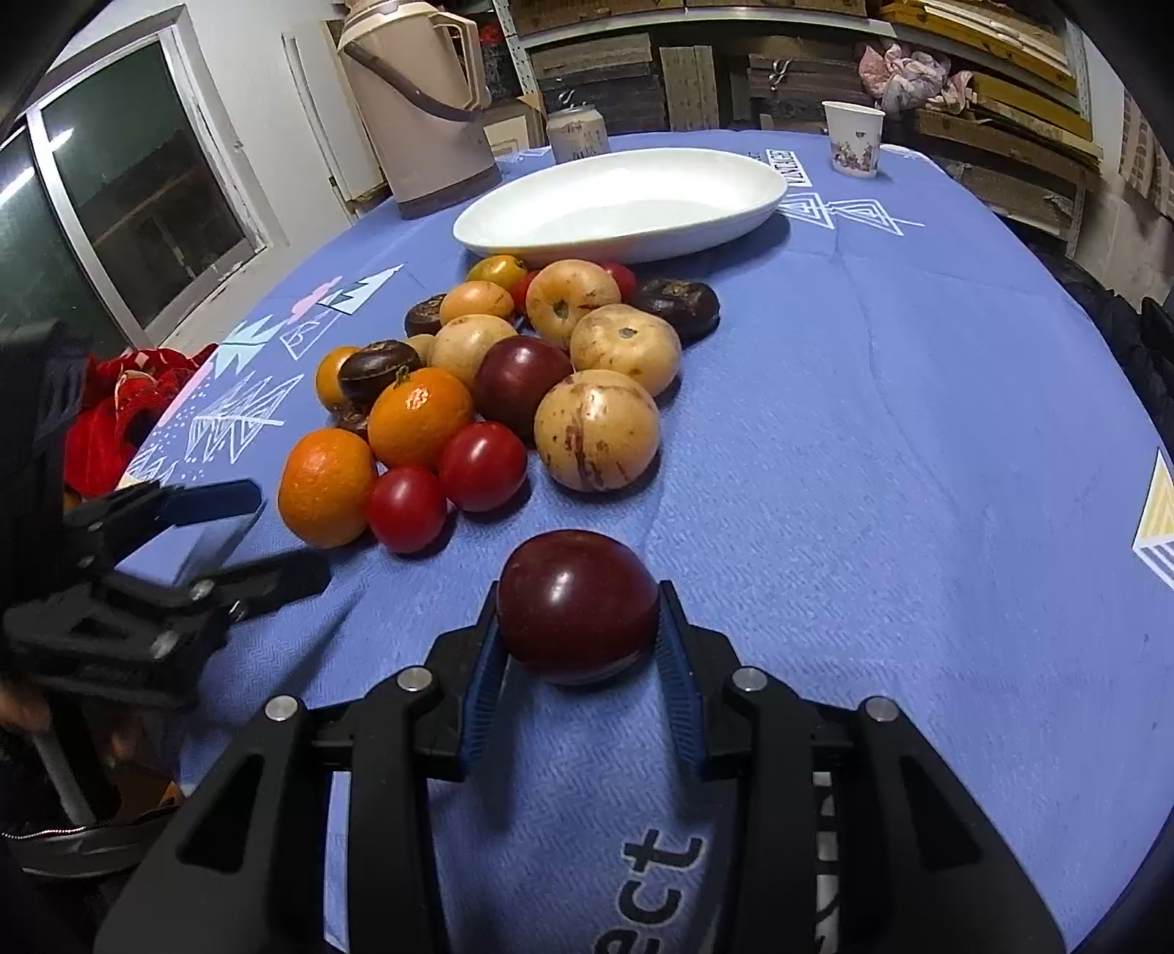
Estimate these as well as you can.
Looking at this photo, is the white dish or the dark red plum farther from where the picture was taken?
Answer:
white dish
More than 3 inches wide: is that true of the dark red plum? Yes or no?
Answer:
No
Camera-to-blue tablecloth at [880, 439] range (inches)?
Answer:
5.7
